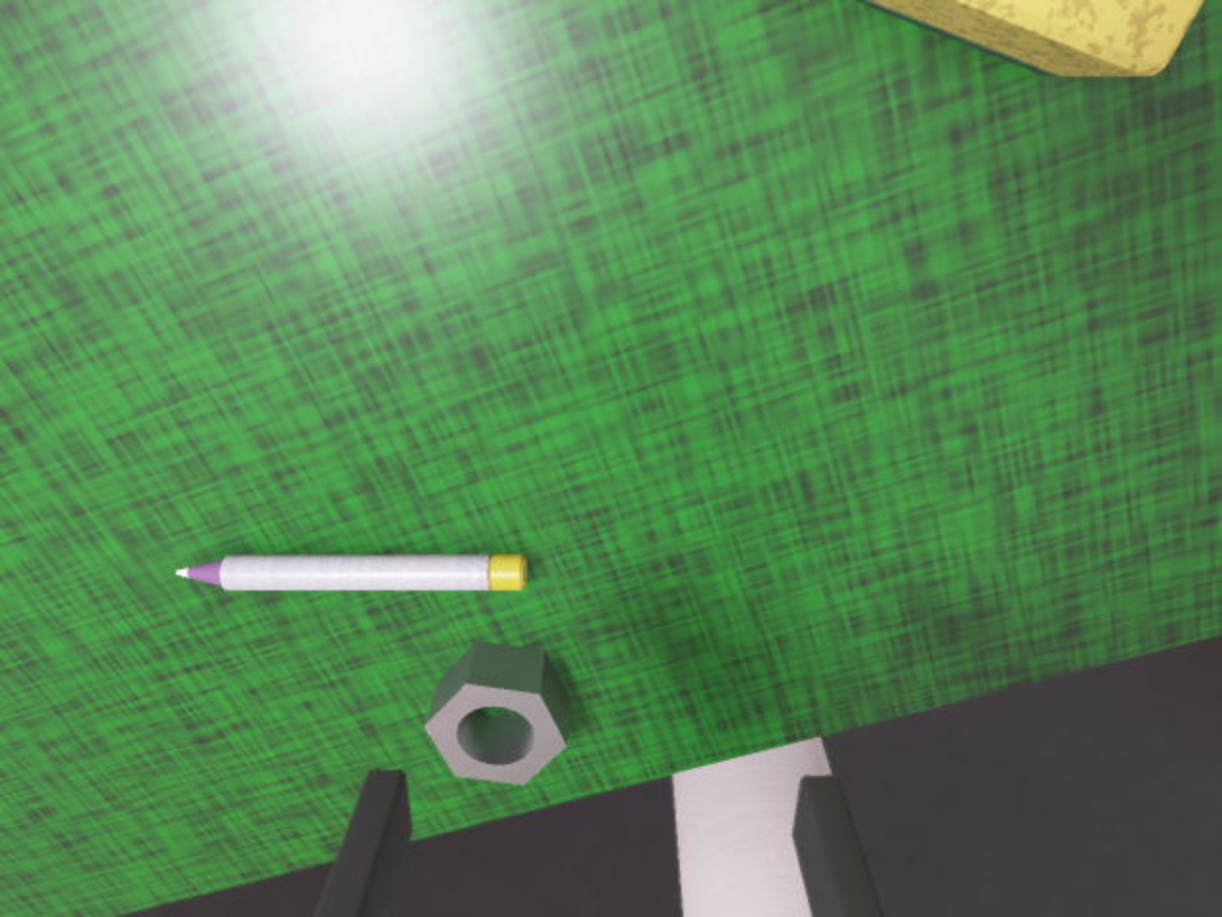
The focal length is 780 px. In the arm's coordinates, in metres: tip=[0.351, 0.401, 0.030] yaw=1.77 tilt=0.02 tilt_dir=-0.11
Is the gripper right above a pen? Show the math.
Pen: at (363, 572)
Going straight down, the gripper lands at: (609, 508)
Error right in the picture ≈ -0.072 m
Error up in the picture ≈ -0.017 m
Picture right, in the arm's axes = (cos(yaw), sin(yaw)) = (cos(1.77), sin(1.77)) = (-0.198, 0.980)
Picture up, in the arm's axes = (-sin(yaw), cos(yaw)) = (-0.980, -0.198)
Move = error right · picture right + error up · picture up = -0.072 · (-0.198, 0.980) + (-0.017) · (-0.980, -0.198) = (0.031, -0.067) m
Goal = tip + move = (0.351, 0.401) + (0.031, -0.067) = (0.382, 0.334) m
Distance to move = √(0.031² + (-0.067)²) = 0.074 m
Lined up (within 0.02 m)? 0.074 ≥ 0.02, so no
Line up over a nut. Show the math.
Nut: at (491, 734)
Going straight down, the gripper lands at: (609, 508)
Error right in the picture ≈ -0.039 m
Error up in the picture ≈ -0.081 m
Picture right, in the arm's axes = (cos(yaw), sin(yaw)) = (cos(1.77), sin(1.77)) = (-0.198, 0.980)
Picture up, in the arm's axes = (-sin(yaw), cos(yaw)) = (-0.980, -0.198)
Move = error right · picture right + error up · picture up = -0.039 · (-0.198, 0.980) + (-0.081) · (-0.980, -0.198) = (0.087, -0.022) m
Goal = tip + move = (0.351, 0.401) + (0.087, -0.022) = (0.438, 0.379) m
Distance to move = √(0.087² + (-0.022)²) = 0.090 m
Lined up before moving (within 0.02 m)? 0.090 ≥ 0.02, so no
